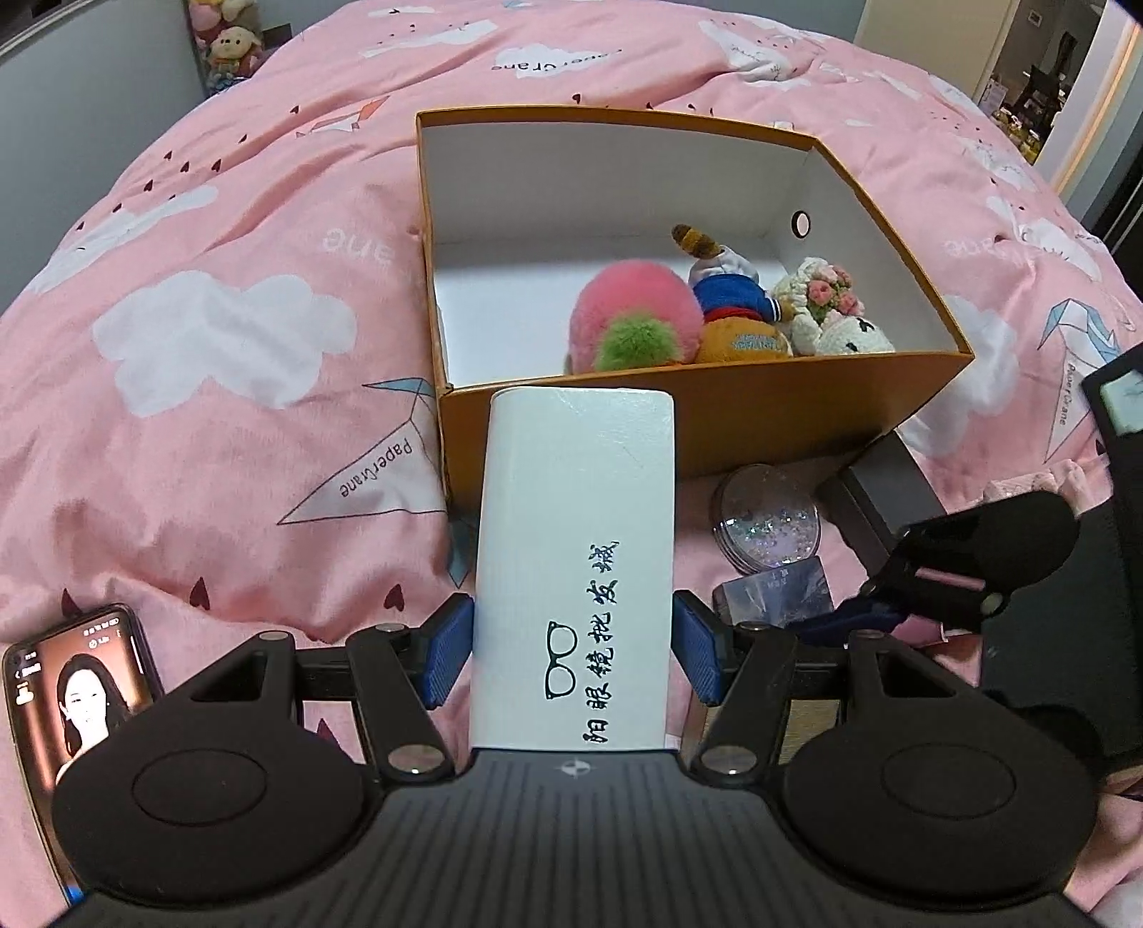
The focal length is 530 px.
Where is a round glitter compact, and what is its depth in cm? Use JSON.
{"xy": [764, 517], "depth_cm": 29.4}
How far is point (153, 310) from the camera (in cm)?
21.7
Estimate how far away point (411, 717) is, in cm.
7.1
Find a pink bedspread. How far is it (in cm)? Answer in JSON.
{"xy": [216, 355], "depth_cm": 21.4}
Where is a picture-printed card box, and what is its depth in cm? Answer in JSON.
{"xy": [577, 510], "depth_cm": 14.8}
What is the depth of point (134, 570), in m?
0.16
